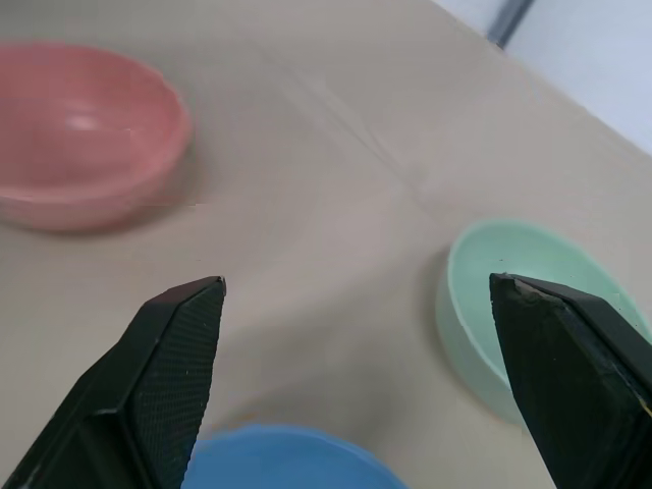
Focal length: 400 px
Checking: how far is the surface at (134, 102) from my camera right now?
Approx. 28.3 cm.
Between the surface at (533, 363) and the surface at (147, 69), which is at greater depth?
The surface at (147, 69).
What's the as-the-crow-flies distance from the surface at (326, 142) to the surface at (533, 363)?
Approx. 31.0 cm.
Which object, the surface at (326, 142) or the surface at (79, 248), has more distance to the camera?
The surface at (326, 142).
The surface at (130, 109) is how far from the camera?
Approx. 28.4 cm.
